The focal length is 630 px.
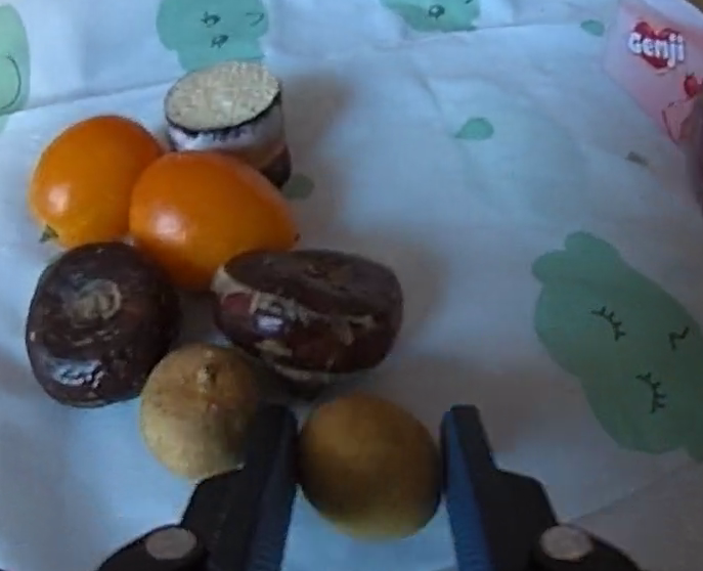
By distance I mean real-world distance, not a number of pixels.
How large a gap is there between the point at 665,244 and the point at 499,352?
2.63 inches

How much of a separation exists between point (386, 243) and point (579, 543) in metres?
0.106

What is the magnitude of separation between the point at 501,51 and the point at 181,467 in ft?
0.635

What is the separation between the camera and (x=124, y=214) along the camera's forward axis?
152 millimetres

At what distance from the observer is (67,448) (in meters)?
0.126

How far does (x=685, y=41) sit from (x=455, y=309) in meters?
0.128

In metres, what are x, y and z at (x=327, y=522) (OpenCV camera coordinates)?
(-0.005, 0.044, 0.111)

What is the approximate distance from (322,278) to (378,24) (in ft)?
0.488

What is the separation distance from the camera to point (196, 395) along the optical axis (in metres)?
0.114

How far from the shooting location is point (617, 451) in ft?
0.420

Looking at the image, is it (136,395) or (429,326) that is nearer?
(136,395)

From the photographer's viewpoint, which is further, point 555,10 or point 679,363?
point 555,10

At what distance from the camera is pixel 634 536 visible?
0.377 feet

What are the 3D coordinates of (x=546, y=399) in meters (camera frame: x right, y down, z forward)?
(0.045, 0.026, 0.137)

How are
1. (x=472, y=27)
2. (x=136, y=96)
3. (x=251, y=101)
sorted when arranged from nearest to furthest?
(x=251, y=101) < (x=136, y=96) < (x=472, y=27)

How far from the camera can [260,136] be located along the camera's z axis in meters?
0.165

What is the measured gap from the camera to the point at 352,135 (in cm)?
19.6

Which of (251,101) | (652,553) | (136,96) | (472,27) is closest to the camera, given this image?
(652,553)

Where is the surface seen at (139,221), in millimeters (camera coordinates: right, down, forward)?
(-50, -15, 140)

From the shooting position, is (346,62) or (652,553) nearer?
(652,553)

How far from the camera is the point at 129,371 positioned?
12.5 centimetres

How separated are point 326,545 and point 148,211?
0.084 metres

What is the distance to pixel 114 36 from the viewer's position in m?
0.219
